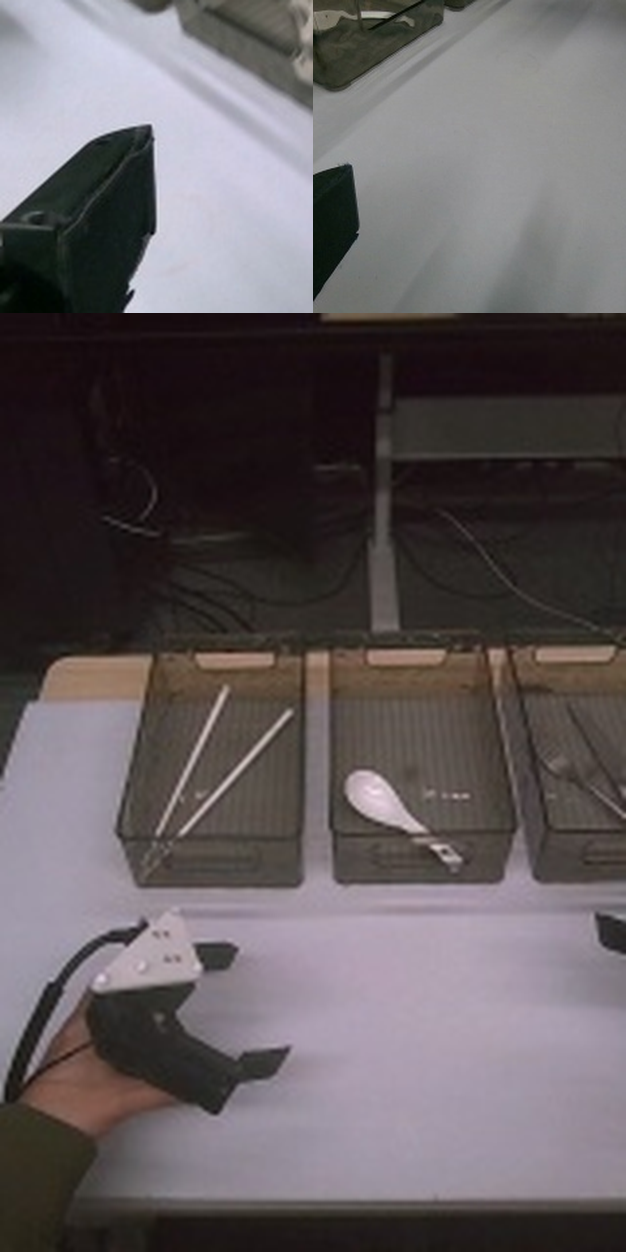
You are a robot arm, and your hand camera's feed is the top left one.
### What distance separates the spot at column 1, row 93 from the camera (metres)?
0.326

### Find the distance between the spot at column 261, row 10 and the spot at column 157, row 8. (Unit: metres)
0.115

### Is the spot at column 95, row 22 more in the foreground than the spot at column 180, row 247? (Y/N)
N

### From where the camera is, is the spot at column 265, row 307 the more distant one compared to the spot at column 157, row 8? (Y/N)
N

